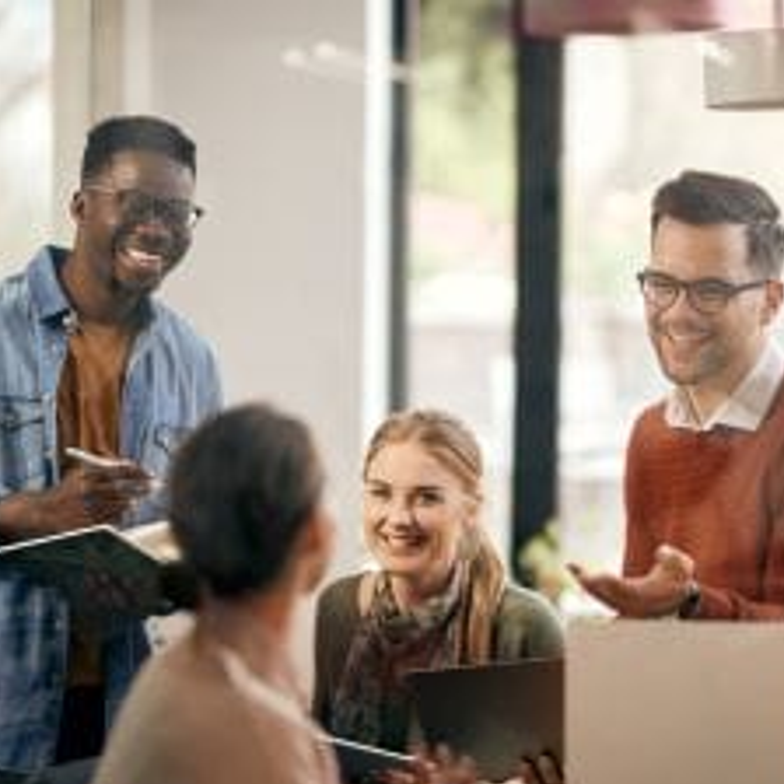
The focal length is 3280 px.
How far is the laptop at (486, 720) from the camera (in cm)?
458.2
